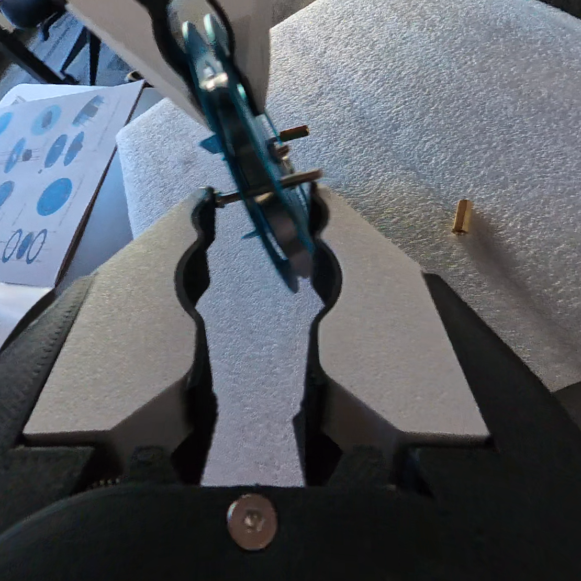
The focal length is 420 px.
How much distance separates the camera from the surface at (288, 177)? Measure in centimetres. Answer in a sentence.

The estimated depth of the surface at (288, 177) from the camera is 13.2 cm.

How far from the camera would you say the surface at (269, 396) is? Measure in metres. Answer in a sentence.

Along the camera's viewing axis, the surface at (269, 396) is 0.204 m out.

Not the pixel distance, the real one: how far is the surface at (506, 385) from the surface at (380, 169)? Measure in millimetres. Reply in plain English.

Straight-line distance, the surface at (506, 385) to the surface at (380, 169): 165 mm.

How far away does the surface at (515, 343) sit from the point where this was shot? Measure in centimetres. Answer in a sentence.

The depth of the surface at (515, 343) is 17.0 cm.

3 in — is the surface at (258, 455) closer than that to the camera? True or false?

false

